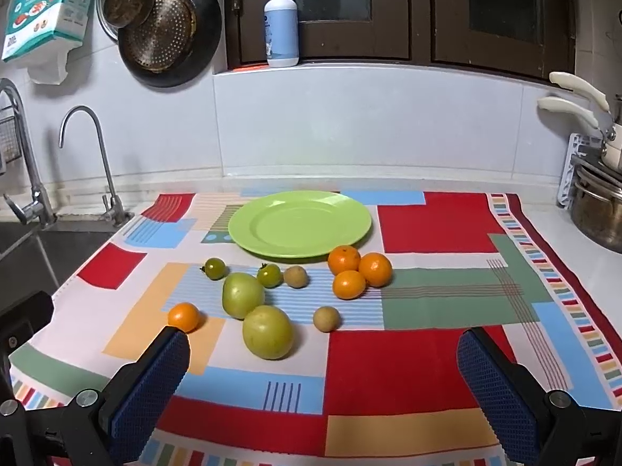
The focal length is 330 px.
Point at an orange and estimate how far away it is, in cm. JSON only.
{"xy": [349, 283], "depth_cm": 35.2}
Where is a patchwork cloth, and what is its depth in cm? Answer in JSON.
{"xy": [281, 451], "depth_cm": 20.4}
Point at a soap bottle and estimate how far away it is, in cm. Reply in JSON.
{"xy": [281, 11], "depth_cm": 47.5}
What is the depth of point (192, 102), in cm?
55.9
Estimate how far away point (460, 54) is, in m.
0.538
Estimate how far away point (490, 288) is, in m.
0.363
